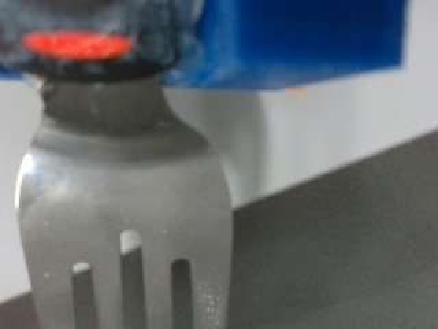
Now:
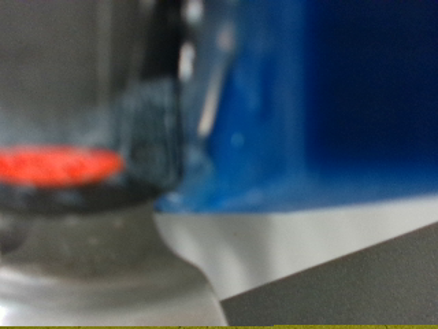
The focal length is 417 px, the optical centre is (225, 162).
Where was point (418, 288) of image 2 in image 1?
[385, 253]
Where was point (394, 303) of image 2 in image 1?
[363, 267]
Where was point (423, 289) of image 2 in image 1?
[390, 254]
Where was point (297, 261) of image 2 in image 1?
[249, 189]
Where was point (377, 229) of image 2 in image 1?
[312, 162]
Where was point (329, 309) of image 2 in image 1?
[304, 272]
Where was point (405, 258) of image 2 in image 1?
[376, 227]
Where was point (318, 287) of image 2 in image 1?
[295, 254]
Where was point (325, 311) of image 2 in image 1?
[300, 275]
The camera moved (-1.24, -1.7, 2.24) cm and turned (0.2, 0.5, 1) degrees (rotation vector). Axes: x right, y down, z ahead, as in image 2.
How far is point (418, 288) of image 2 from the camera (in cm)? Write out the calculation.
In image 1: (385, 253)
Lens distortion: small
With the camera's turn undone = (385, 253) rotated by (-0.2, -0.5, -1) degrees = (383, 251)
Disparity in y = 251 - 288 = -37 px
Pixels from centre = 251 - 162 = 89 px
Depth = (focal length × move down - pixels from centre × move ahead) / disparity = (417 × (-1.7) - 89 × 2.24) / (-37) = (-708.9 - 199.36) / (-37) = -908.26 / (-37) = 24.5 cm
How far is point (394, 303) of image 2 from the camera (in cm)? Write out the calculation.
In image 1: (363, 267)
Lens distortion: small
With the camera's turn undone = (363, 267) rotated by (-0.2, -0.5, -1) degrees = (361, 266)
Disparity in y = 266 - 303 = -37 px
Pixels from centre = 266 - 162 = 104 px
Depth = (focal length × move down - pixels from centre × move ahead) / disparity = (417 × (-1.7) - 104 × 2.24) / (-37) = (-708.9 - 232.96) / (-37) = -941.86 / (-37) = 25.5 cm
